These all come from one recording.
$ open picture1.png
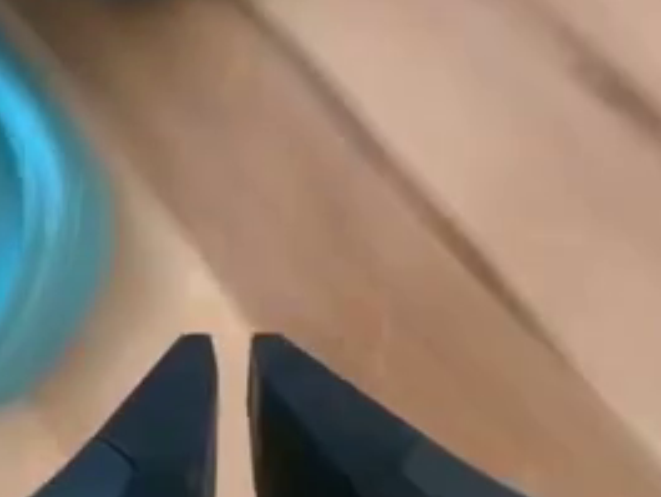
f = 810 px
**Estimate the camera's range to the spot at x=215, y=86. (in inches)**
6.6

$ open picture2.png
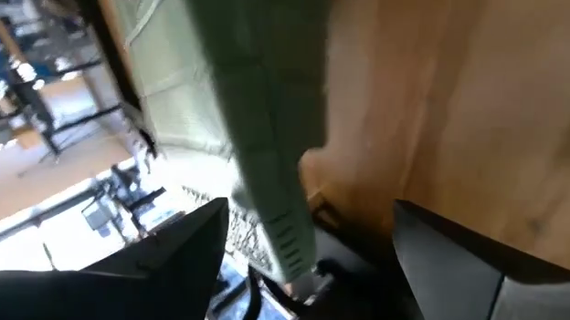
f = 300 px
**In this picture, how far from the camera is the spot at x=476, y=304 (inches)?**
2.5

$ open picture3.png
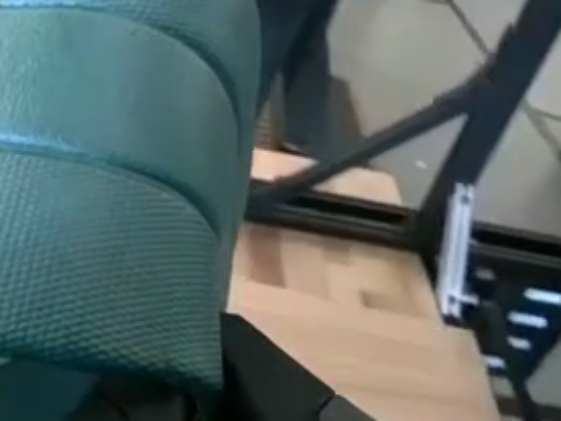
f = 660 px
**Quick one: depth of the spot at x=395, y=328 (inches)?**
21.3

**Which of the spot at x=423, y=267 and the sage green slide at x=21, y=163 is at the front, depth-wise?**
sage green slide at x=21, y=163

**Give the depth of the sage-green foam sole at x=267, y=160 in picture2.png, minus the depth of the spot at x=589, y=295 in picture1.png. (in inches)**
-2.1

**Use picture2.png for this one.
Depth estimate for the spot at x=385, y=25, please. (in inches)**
4.5

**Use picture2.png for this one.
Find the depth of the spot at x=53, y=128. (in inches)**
96.6

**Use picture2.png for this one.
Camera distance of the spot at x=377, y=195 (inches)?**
6.3

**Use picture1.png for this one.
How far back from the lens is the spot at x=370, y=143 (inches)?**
6.3

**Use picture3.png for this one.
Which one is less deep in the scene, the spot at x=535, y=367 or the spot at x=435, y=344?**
spot at x=435, y=344

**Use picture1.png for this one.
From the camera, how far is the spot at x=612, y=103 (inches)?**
6.0

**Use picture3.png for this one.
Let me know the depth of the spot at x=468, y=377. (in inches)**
20.4

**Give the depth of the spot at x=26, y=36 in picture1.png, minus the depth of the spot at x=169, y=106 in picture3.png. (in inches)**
3.2

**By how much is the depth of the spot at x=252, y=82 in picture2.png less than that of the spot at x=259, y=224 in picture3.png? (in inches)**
30.0

